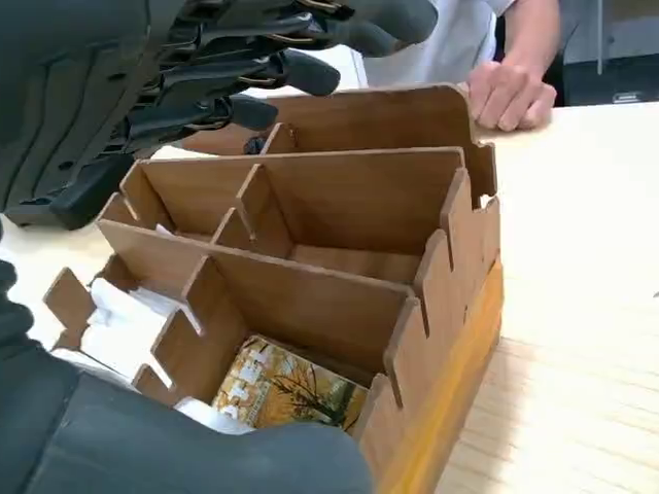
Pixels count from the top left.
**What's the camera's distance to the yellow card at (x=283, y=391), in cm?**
19 centimeters

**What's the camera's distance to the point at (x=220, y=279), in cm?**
20 centimeters

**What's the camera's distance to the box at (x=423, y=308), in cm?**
15 centimeters

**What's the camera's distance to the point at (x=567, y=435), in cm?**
20 centimeters

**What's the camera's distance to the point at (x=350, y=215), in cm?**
21 centimeters

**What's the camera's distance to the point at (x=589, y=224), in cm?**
31 centimeters

